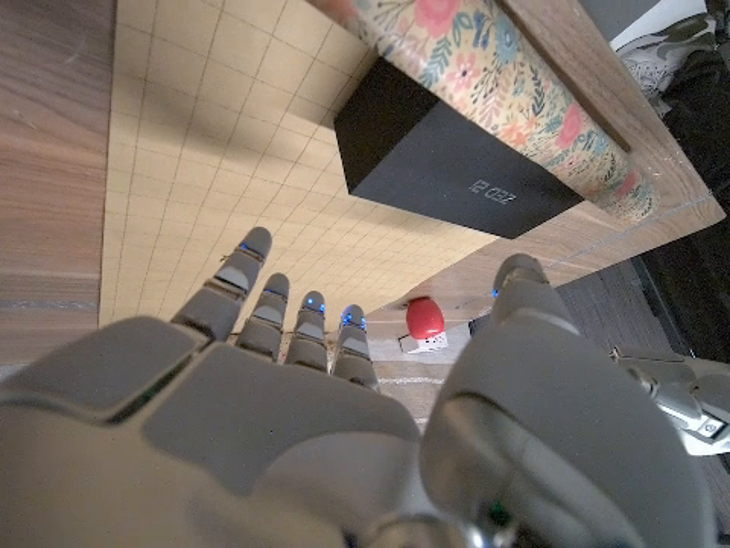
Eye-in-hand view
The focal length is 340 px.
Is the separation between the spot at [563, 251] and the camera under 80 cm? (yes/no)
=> Yes
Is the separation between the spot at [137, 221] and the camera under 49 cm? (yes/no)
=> Yes
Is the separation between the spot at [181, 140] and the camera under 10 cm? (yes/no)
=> No
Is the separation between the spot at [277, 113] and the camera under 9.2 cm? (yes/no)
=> No
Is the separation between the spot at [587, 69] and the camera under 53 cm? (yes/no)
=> Yes
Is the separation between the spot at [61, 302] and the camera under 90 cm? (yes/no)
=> Yes
